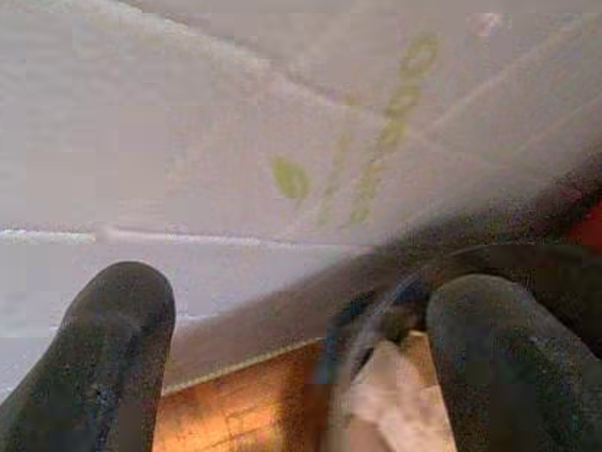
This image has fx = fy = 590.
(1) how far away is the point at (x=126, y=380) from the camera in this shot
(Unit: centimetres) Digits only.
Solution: 7.0
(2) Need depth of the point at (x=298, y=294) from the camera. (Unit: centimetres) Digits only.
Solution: 43.8
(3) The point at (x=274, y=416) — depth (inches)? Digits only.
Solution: 25.6
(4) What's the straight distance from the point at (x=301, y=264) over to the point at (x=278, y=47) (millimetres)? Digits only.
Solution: 212
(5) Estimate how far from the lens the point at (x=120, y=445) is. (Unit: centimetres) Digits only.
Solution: 6.6
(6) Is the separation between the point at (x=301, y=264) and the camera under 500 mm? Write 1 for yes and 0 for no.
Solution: 1
